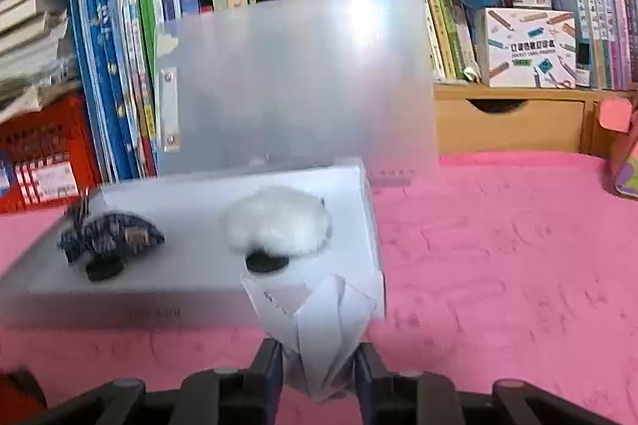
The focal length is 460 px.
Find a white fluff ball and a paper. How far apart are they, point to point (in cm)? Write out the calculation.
White fluff ball: at (279, 221), depth ≈ 34.3 cm
Paper: at (327, 326), depth ≈ 12.6 cm
Offset in the image plane ≈ 5.0 cm
Depth offset = 34.3 − 12.6 = 21.7 cm
Distance = √(offset in the image plane² + depth offset²) = √(5.0² + 21.7²) = 22.3 cm
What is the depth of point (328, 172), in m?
0.462
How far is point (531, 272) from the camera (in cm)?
31.1
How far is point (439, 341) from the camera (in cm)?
26.1
